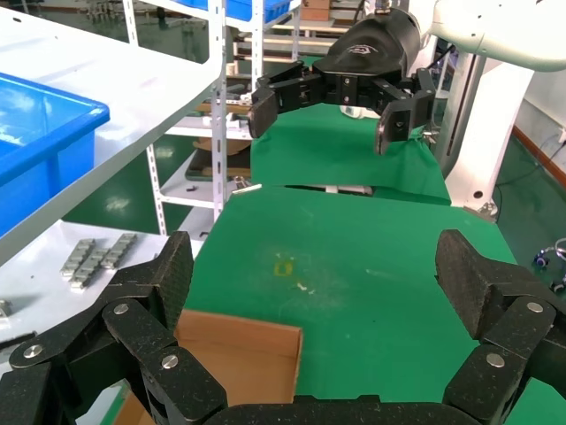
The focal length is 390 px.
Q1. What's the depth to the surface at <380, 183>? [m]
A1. 1.44 m

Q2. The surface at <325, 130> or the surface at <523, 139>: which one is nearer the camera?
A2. the surface at <325, 130>

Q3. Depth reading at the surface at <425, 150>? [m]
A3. 1.35 m

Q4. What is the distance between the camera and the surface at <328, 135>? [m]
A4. 1.39 m

